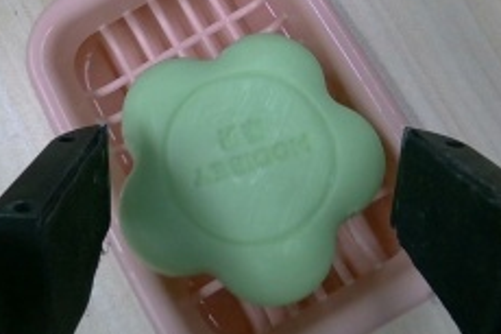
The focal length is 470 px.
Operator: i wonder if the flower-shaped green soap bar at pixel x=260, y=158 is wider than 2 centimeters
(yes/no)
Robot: yes
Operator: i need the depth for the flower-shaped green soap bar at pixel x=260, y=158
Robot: 10.5 centimeters
